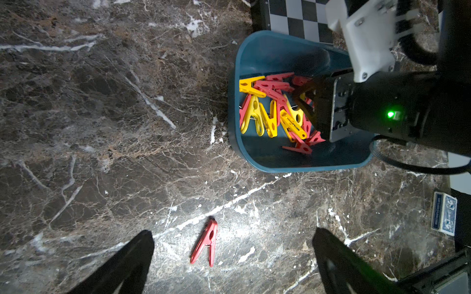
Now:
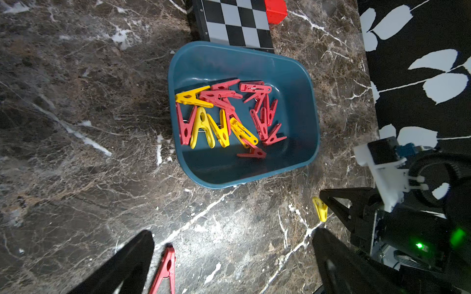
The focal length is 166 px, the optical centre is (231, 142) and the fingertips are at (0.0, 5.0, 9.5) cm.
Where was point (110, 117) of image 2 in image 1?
[178, 96]
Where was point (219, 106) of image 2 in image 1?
[271, 97]
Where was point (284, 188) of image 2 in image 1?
[326, 190]
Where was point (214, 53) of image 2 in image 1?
[275, 43]
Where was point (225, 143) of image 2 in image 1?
[273, 134]
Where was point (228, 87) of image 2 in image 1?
[282, 79]
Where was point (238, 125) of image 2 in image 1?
[288, 118]
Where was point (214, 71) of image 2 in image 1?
[270, 63]
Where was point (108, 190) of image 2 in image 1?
[170, 158]
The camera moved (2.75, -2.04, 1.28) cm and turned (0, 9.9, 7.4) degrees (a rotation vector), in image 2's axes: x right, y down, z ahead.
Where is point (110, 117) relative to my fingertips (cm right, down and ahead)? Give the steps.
Same point in image 1: (178, 96)
Lens distortion: small
Without the rotation = (178, 96) rotated by (0, -9.9, -7.4) degrees = (138, 102)
Shift in x = 138 - 110 = 28 px
Pixels from centre = 138 - 231 = -93 px
Depth = (focal length · move right - pixels from centre · move ahead) / shift = (166 · 2.75 - (-93) · 1.28) / 28 = (456.5 - (-119.04)) / 28 = 575.54 / 28 = 20.6 cm
Right of the camera ≈ -15.1 cm
Down from the camera ≈ -2.9 cm
Offset = (right, down, depth) - fingertips = (-15.1, -2.9, 20.6) - (0.0, 5.0, 9.5) = (-15.1, -7.9, 11.1) cm
Would the fingertips close on that exact spot? no
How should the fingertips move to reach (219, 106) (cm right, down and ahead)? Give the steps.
Same point in image 1: (271, 97)
Lens distortion: small
Without the rotation = (271, 97) rotated by (0, -9.9, -7.4) degrees = (236, 95)
Shift in x = 236 - 219 = 17 px
Pixels from centre = 236 - 231 = 5 px
Depth = (focal length · move right - pixels from centre · move ahead) / shift = (166 · 2.75 - 5 · 1.28) / 17 = (456.5 - 6.4) / 17 = 450.1 / 17 = 26.5 cm
Right of the camera ≈ -2.0 cm
Down from the camera ≈ -5.4 cm
Offset = (right, down, depth) - fingertips = (-2.0, -5.4, 26.5) - (0.0, 5.0, 9.5) = (-2.0, -10.4, 17.0) cm
Would the fingertips close on that exact spot? no
